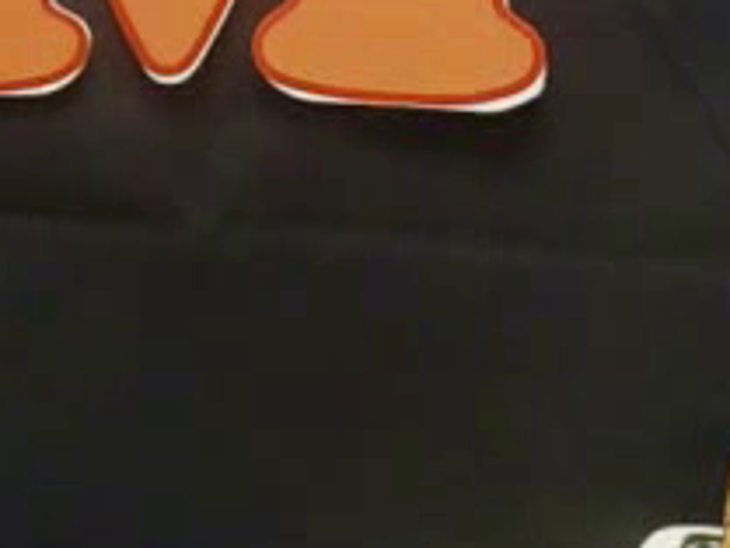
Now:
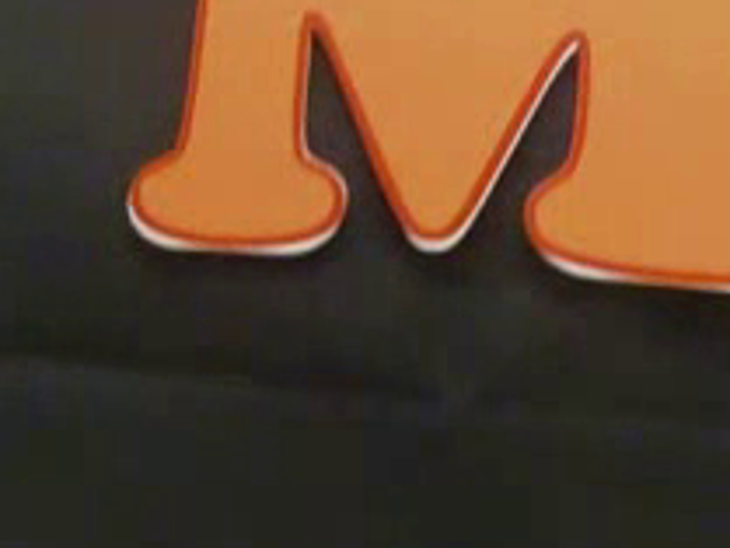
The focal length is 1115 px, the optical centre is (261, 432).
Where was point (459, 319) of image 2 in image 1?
[201, 150]
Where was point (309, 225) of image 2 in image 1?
[55, 68]
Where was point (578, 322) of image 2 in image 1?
[310, 148]
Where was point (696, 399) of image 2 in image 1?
[424, 219]
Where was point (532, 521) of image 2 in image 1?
[274, 340]
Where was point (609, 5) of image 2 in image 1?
out of view
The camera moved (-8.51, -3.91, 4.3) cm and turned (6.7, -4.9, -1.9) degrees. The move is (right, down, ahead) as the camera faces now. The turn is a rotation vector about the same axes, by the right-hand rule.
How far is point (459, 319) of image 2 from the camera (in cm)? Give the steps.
In image 1: (201, 150)
Lens distortion: too large to triangulate
Estimated depth ≈ 59.0 cm
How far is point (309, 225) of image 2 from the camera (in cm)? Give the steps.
In image 1: (55, 68)
Lens distortion: too large to triangulate
Estimated depth ≈ 60.6 cm
